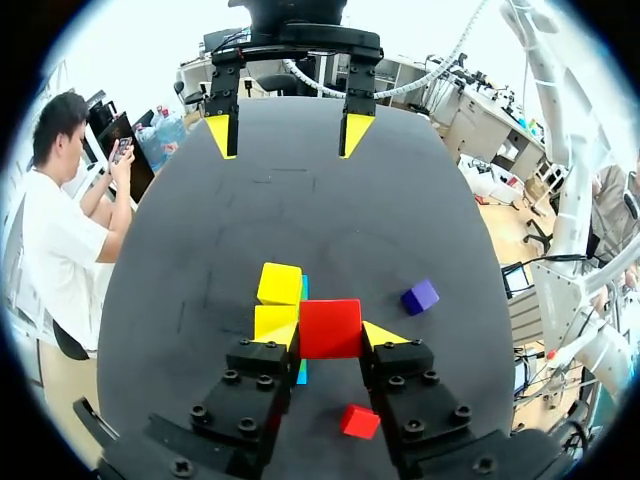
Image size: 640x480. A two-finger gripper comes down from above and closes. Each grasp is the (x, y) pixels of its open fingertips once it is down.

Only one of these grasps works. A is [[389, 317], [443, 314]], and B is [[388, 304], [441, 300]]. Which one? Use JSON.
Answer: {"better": "B", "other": "slips"}

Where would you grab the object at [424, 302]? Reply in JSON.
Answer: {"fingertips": [[407, 282], [425, 318]]}

